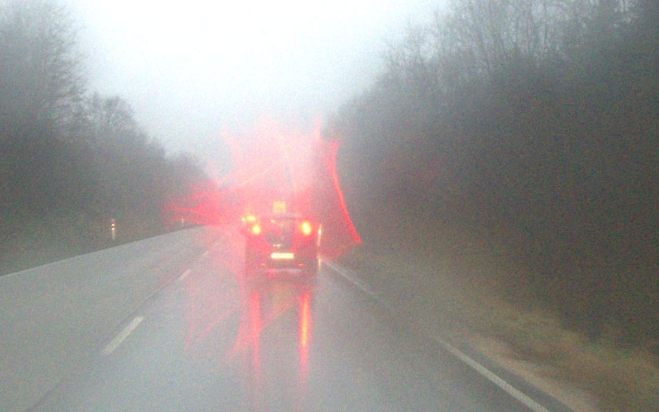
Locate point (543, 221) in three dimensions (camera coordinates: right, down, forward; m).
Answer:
(5.46, 0.38, 27.06)

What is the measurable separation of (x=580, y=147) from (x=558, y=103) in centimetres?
122

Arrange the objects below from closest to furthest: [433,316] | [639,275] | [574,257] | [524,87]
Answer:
[433,316]
[639,275]
[574,257]
[524,87]

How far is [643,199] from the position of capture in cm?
1899

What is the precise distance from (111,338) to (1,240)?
83.1 feet

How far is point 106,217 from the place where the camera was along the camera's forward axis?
152 feet

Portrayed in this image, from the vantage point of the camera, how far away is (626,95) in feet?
76.3

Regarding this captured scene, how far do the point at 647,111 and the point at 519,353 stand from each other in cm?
1288

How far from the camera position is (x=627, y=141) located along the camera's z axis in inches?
908

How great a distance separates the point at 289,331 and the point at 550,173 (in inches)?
335

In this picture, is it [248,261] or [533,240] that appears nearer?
[248,261]

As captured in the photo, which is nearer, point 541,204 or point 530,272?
point 530,272

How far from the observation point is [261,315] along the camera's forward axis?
2340 cm

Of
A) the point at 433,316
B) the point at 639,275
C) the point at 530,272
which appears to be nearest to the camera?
the point at 433,316

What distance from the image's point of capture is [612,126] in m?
22.6

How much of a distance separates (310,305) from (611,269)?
21.4 feet

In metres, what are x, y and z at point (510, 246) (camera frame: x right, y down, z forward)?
(5.26, 1.14, 30.80)

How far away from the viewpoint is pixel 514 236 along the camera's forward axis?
28632mm

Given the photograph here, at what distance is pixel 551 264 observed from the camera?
75.2 feet

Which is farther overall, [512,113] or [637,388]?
[512,113]

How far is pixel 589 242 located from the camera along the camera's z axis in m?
22.7

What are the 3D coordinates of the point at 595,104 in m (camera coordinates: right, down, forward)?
(5.92, -2.15, 23.66)

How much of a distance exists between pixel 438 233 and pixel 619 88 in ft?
38.8
